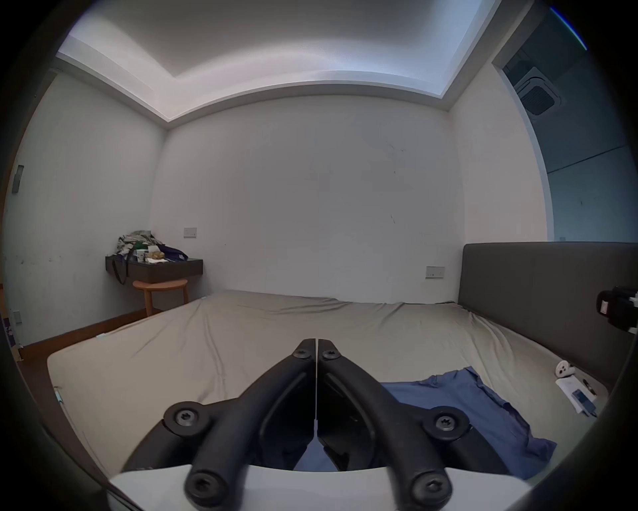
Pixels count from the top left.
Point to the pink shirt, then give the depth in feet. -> not found
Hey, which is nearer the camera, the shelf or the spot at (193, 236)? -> shelf
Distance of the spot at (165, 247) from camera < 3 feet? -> no
